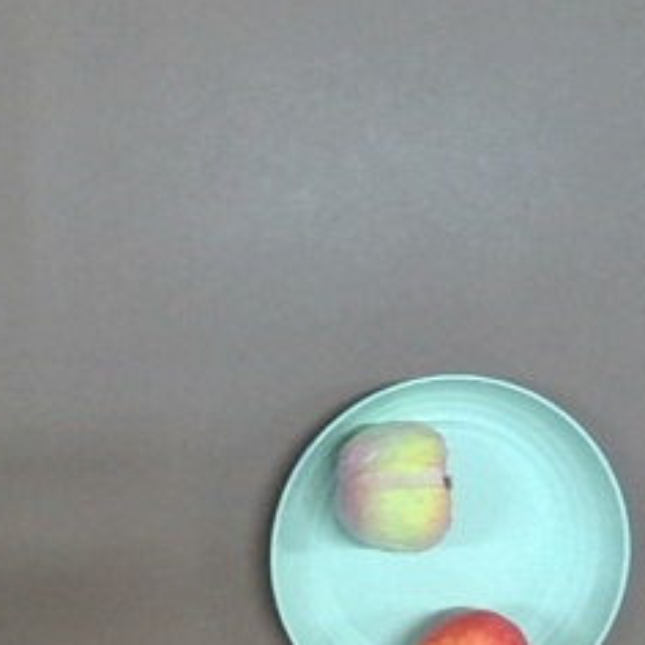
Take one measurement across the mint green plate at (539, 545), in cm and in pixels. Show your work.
Physical span ≈ 22.2 cm
Opposite edges: (275, 584), (624, 507)
Span in the image = √((624 - 275)² + (584 - 507)²) = 357 px
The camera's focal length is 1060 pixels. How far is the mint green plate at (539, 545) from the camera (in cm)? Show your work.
Depth = focal length · physical span / span in the image = 1060 · 22.2 / 357 = 65.9 cm
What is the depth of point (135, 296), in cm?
65.4
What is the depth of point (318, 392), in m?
0.663
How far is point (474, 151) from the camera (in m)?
0.651
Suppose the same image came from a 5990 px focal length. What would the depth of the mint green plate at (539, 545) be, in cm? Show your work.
Depth = focal length · physical span / span in the image = 5990 · 22.2 / 357 = 372.5 cm
